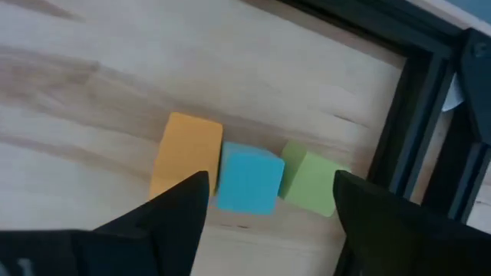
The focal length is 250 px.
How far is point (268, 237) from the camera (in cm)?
15.8
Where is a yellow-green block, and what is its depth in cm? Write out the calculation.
Location: (311, 182)
Opposite edges: (299, 207), (317, 154)
Size in pixels = sqrt((317 - 299)^2 + (207 - 154)^2) = 56 px
True size ≈ 2.9 cm
Depth = focal length * true size / size in pixels = 250 * 2.9 / 56 = 12.9 cm
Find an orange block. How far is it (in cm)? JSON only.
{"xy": [184, 153], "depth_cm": 12.1}
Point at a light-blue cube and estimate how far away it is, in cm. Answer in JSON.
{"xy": [247, 178], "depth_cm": 11.8}
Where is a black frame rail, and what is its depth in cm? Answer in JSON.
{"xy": [418, 131], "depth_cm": 15.1}
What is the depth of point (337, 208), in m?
0.10
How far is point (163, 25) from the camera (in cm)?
12.7
